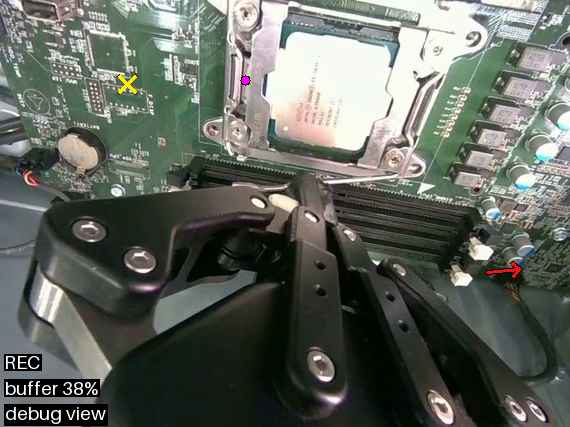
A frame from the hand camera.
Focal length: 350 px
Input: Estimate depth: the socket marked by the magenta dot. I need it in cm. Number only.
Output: 14.2
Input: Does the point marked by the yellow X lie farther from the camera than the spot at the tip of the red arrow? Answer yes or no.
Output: No
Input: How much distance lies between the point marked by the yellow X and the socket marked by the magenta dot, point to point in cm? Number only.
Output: 5.5
